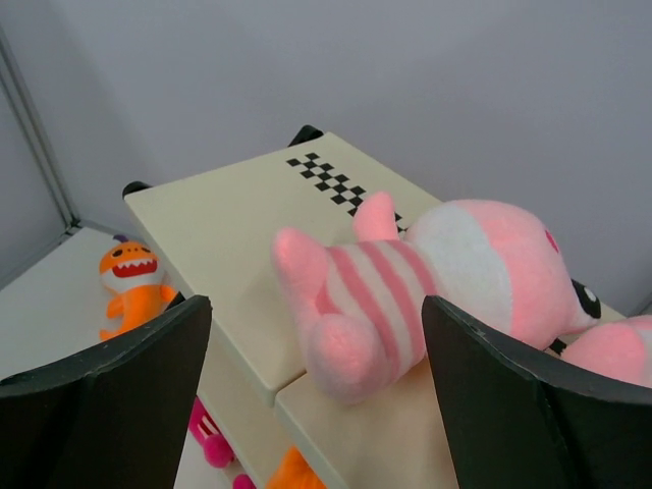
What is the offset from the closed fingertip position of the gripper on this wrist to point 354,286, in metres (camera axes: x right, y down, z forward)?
(0.018, 0.000, 0.056)

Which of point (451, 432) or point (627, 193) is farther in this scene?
point (627, 193)

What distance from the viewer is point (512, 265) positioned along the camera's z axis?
8.33 inches

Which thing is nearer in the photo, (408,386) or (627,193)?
(408,386)

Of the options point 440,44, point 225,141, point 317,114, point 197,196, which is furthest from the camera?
point 225,141

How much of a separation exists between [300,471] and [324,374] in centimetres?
19.9

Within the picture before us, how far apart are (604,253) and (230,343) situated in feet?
1.945

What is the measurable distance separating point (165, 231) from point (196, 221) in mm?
26

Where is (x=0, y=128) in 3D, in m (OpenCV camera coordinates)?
(-0.640, -0.234, 0.777)

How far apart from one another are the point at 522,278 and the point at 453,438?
12.2 centimetres

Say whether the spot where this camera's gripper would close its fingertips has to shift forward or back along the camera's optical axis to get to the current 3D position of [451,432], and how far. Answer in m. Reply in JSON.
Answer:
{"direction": "back", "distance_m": 0.032}

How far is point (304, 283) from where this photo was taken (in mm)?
204

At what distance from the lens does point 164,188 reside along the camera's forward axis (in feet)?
1.179

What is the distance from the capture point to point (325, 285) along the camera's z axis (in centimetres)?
20.6

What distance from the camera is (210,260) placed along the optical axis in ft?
0.982

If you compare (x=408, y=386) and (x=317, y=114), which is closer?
(x=408, y=386)

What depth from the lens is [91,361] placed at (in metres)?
0.084

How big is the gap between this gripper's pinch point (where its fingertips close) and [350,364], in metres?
0.050

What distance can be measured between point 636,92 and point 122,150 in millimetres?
840

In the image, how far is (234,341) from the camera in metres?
0.250

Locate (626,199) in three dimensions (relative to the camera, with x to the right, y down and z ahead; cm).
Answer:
(40.9, -6.6, 53.7)

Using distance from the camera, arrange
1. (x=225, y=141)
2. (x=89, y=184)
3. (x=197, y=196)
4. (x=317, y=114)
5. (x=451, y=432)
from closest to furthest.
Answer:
1. (x=451, y=432)
2. (x=197, y=196)
3. (x=317, y=114)
4. (x=225, y=141)
5. (x=89, y=184)

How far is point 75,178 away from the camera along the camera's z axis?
0.899 meters

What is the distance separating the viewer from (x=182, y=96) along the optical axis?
673mm

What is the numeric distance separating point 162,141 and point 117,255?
0.766 ft

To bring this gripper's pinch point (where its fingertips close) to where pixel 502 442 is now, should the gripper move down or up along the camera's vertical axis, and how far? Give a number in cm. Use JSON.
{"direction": "down", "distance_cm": 2.1}

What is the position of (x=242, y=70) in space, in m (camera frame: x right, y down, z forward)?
(-0.127, -0.272, 0.609)
